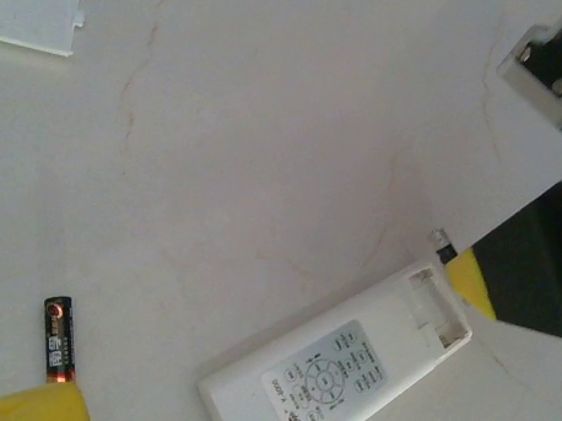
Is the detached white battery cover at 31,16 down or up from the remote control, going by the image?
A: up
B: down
A: up
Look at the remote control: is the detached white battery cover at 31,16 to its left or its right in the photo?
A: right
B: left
B: left
